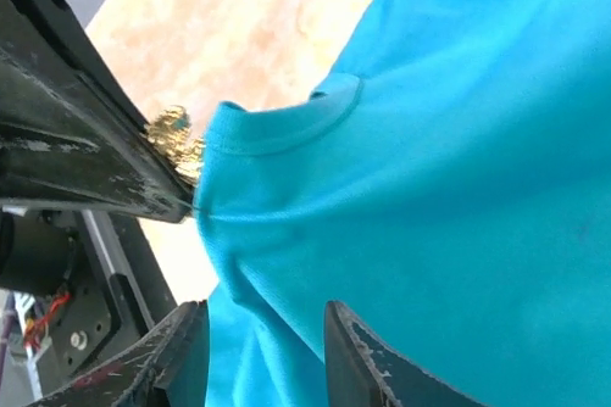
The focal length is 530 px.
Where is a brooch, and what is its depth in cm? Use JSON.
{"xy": [175, 139], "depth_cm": 17.7}
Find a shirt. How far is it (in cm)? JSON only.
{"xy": [540, 188], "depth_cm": 21.9}
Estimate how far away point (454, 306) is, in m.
0.22
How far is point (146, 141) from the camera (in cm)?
17.8
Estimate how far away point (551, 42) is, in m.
0.23
